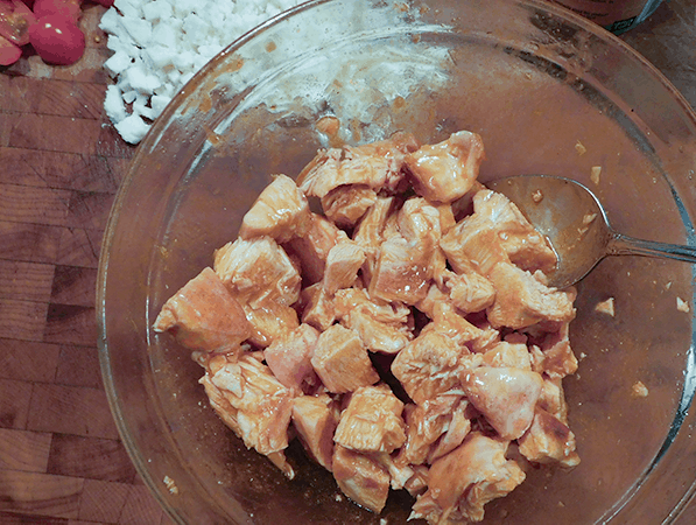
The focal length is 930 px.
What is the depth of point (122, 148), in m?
0.396
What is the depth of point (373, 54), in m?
0.357
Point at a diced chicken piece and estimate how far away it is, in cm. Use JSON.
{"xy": [357, 167], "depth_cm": 33.3}
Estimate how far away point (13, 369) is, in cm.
39.1
